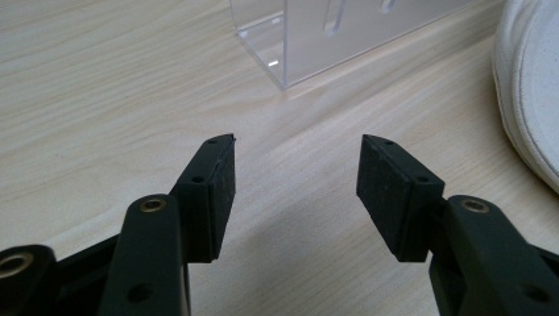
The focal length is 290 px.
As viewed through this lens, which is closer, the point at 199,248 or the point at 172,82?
the point at 199,248

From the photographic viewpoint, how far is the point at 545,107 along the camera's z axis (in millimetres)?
147

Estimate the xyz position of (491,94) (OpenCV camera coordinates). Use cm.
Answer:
(12.7, -3.9, 17.0)

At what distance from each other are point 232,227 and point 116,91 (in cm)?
11.5

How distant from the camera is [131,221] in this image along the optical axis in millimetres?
63

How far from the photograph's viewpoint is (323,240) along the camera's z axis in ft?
0.418

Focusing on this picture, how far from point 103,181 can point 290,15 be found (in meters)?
0.122

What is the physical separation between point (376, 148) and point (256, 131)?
79mm

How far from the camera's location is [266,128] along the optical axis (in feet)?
0.521

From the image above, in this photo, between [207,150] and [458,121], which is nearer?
[207,150]

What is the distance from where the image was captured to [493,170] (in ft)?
0.472

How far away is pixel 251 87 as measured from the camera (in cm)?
17.4

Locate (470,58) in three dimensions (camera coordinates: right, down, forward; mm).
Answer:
(124, -65, 185)

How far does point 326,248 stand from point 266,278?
29mm

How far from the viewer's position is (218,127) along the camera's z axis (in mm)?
160

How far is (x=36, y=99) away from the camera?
17.1 cm

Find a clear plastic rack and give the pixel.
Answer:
(330, 33)

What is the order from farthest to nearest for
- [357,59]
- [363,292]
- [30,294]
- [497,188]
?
[357,59] > [497,188] > [363,292] > [30,294]
